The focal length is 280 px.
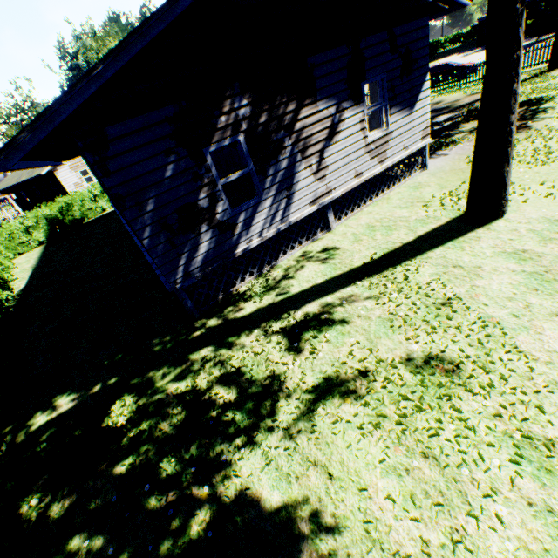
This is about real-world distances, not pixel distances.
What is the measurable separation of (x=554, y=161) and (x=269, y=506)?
1139cm

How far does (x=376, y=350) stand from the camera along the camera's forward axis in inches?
192

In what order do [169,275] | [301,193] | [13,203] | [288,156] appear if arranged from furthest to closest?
1. [13,203]
2. [301,193]
3. [288,156]
4. [169,275]

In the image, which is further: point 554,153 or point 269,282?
point 554,153

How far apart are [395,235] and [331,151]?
2995mm

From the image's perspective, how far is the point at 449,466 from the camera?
3285 mm

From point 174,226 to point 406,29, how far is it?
8633 millimetres

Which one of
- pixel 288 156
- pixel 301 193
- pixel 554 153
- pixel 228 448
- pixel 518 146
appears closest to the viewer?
pixel 228 448

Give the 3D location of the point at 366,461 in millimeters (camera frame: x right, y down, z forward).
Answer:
(1124, 2344, 3580)

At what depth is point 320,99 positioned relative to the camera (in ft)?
23.7

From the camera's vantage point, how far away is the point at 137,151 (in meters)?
5.45

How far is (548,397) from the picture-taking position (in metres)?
3.54

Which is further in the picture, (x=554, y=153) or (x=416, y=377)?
(x=554, y=153)

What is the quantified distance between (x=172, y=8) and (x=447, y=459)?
7.77m

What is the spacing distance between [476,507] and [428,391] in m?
1.36

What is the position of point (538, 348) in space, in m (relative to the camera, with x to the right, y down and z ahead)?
(3.78, 1.01, 4.07)

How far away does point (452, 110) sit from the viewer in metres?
16.7

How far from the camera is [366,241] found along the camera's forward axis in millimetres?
7801

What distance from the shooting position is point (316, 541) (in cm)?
311

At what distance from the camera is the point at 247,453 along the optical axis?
409 centimetres

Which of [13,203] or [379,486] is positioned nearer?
[379,486]

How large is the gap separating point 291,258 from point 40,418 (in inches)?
276

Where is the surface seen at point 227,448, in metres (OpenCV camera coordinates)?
(-0.78, 2.59, 4.27)
